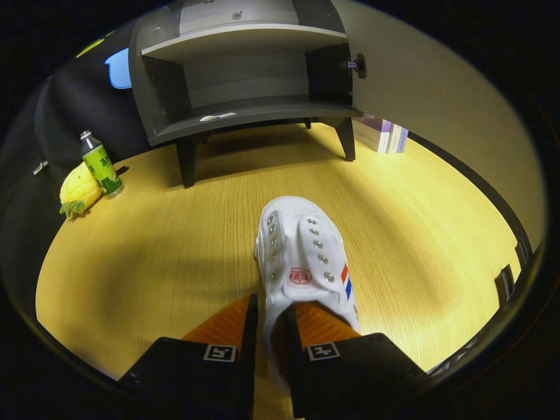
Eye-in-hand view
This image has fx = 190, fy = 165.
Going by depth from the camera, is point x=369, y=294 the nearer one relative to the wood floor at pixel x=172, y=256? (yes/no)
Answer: yes
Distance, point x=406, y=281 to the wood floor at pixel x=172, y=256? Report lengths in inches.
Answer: About 11.8 inches apart.
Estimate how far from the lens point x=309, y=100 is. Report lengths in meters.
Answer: Close to 0.355 meters.
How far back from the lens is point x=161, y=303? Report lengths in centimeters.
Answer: Point x=161, y=303 sits about 16.8 centimeters away.
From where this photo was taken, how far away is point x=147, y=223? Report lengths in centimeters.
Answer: I'd say 27.2 centimeters.
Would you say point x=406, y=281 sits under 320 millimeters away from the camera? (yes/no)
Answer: yes
